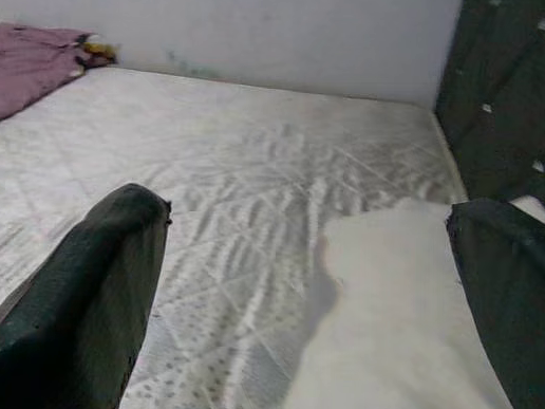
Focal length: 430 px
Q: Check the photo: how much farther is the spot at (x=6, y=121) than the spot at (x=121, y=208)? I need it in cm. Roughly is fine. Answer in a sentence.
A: With the spot at (x=121, y=208) set to zero depth, the spot at (x=6, y=121) sits at 96 cm.
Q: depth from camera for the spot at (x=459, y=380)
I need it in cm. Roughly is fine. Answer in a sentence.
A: The distance from the camera to the spot at (x=459, y=380) is 35 cm.
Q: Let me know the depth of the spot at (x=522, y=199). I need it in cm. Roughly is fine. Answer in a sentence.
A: From the look of it, the spot at (x=522, y=199) is 61 cm from the camera.
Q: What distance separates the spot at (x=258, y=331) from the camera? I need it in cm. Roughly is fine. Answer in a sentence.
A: The distance from the camera to the spot at (x=258, y=331) comes out to 59 cm.
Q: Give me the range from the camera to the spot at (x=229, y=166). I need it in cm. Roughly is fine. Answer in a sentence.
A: The estimated depth of the spot at (x=229, y=166) from the camera is 93 cm.
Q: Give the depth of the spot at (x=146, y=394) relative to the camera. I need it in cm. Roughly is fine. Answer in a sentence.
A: Looking through the camera, the spot at (x=146, y=394) is about 50 cm away.
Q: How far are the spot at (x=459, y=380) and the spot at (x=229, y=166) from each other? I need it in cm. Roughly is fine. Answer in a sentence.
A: As the crow flies, the spot at (x=459, y=380) to the spot at (x=229, y=166) is 67 cm.
